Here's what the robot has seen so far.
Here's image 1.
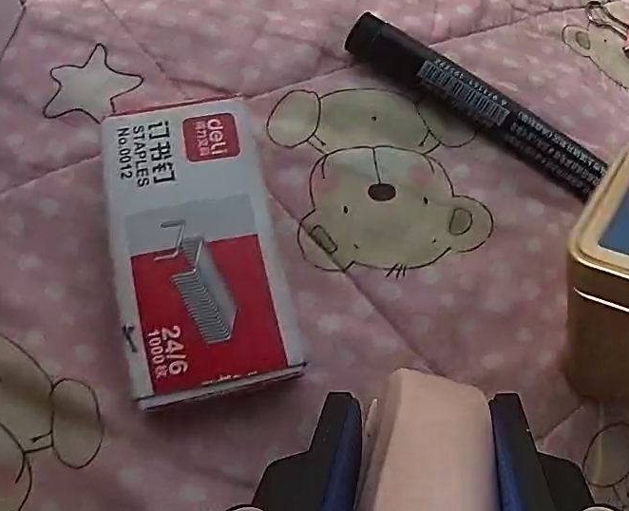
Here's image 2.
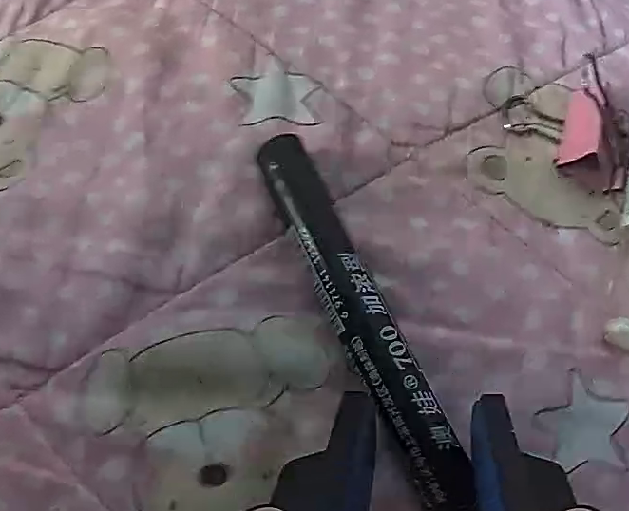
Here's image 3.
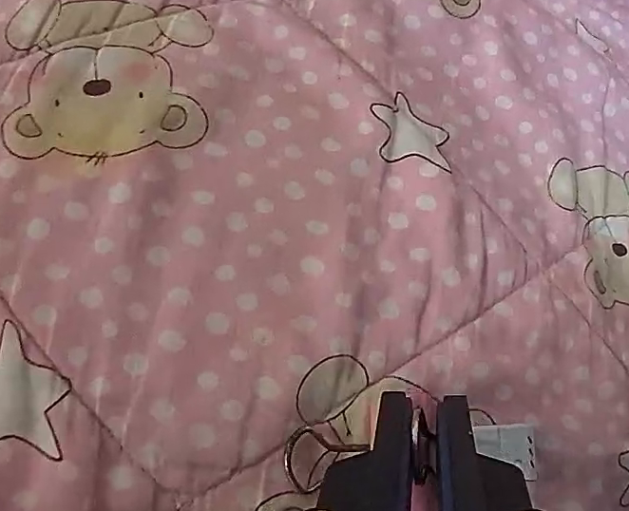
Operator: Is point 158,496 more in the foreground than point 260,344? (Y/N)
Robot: Y
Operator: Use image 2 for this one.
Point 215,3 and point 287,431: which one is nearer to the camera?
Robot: point 287,431
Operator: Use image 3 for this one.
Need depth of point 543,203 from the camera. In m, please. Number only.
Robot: 0.181
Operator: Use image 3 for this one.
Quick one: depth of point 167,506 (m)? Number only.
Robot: 0.114
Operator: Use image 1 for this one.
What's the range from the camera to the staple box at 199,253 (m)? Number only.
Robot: 0.125
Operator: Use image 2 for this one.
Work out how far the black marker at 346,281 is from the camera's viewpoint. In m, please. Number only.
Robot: 0.136
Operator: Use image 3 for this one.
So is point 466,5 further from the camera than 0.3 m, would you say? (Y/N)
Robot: N
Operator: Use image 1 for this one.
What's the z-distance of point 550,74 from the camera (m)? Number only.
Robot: 0.184
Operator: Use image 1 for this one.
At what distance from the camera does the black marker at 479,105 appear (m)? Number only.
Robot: 0.161
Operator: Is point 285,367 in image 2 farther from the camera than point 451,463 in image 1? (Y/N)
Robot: Y
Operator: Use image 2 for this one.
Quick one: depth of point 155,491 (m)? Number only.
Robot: 0.122
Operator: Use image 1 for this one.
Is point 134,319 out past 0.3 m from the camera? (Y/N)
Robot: N
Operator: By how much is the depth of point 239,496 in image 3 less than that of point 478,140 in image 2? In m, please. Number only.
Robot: 0.045
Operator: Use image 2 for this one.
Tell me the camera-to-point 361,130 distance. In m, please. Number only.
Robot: 0.164
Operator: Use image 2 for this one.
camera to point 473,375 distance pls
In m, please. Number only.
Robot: 0.136
